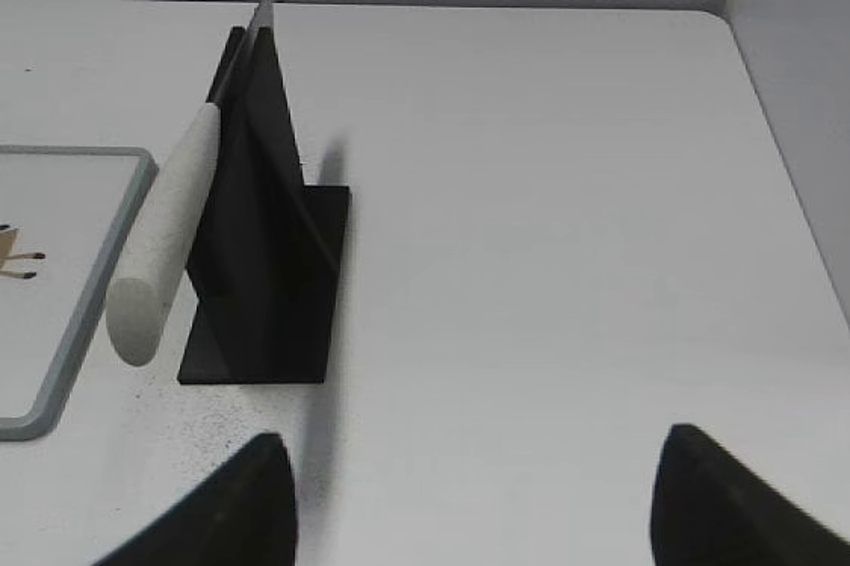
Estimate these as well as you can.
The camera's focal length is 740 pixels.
Query: Which side of the image centre is crowded by the black stand at pixel 266,253, right or left?
1: left
2: right
Result: 1
Query: If you cut the photo in half but wanted to keep the part of the black stand at pixel 266,253, which half would you keep, right or left?
1: right
2: left
Result: 2
